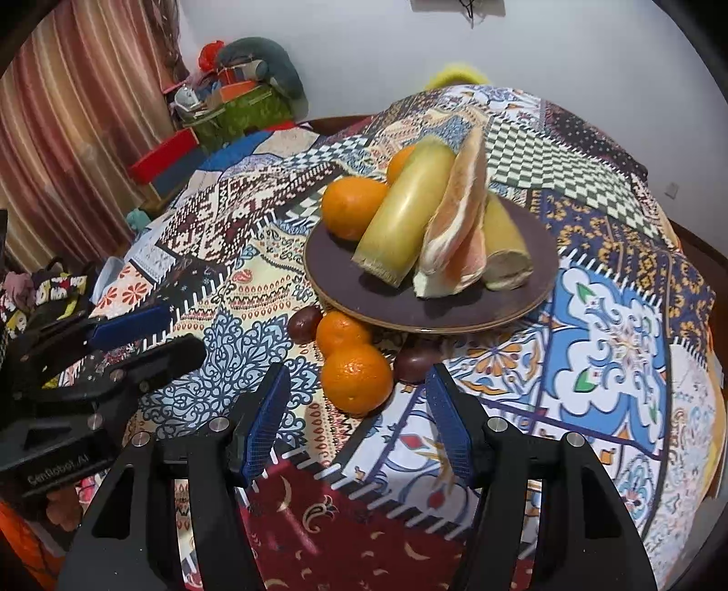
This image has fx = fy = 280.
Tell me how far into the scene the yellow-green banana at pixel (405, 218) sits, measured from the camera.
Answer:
16.6 cm
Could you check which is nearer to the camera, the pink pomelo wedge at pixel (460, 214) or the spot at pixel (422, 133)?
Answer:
the pink pomelo wedge at pixel (460, 214)
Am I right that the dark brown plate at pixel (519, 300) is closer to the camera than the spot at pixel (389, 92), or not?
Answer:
yes
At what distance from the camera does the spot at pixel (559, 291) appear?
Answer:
16.2 cm
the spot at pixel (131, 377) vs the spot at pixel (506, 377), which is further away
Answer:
the spot at pixel (506, 377)
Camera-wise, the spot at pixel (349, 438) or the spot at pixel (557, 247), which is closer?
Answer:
the spot at pixel (349, 438)
